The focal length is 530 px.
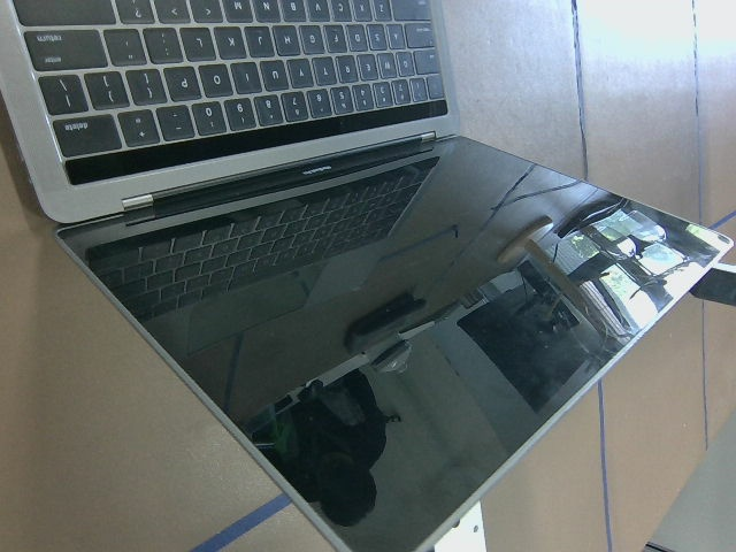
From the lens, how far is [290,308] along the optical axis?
0.663ft

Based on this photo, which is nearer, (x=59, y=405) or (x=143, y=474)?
(x=59, y=405)

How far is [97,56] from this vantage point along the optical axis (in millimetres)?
243

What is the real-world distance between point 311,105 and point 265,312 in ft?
0.57

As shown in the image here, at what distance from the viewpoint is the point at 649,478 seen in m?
0.79

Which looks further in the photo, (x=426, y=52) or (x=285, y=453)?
(x=426, y=52)

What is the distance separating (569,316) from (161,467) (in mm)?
219

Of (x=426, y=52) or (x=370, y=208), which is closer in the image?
(x=370, y=208)

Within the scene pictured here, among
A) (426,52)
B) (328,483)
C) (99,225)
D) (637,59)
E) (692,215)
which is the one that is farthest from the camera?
(692,215)

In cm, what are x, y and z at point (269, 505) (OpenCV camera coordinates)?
(-6.1, 14.0, 33.2)

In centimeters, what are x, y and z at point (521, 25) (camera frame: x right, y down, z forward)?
(14.2, -23.5, 49.6)

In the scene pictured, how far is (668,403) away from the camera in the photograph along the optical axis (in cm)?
83.0

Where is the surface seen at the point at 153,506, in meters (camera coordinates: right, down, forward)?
(-0.113, 0.120, 0.281)

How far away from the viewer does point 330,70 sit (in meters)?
0.34

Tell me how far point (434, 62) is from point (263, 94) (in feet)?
0.51

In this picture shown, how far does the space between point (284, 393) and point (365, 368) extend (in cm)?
2.8

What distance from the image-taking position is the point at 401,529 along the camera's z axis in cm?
13.2

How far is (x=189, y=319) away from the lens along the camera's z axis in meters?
0.19

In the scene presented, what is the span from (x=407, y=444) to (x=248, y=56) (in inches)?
9.31

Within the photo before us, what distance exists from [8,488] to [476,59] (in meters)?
0.43

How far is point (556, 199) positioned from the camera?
0.31 metres

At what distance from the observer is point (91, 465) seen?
0.26 m

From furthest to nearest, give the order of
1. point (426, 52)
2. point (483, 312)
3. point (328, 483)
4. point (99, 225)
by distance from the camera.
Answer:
point (426, 52) → point (99, 225) → point (483, 312) → point (328, 483)
